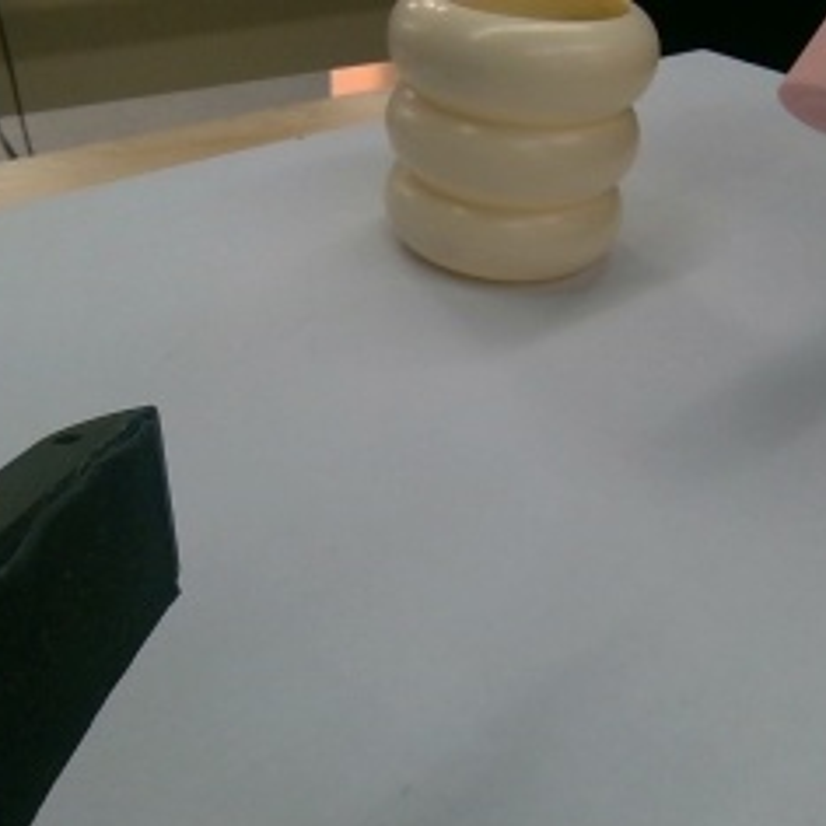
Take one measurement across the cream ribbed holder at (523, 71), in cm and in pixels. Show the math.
Actual size ≈ 9.4 cm
Opposite edges: (393, 140), (635, 140)
Size in the image = 635 - 393 = 242 px
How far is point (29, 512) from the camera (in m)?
0.067
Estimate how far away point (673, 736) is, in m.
0.172
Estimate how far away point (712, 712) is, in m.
0.178
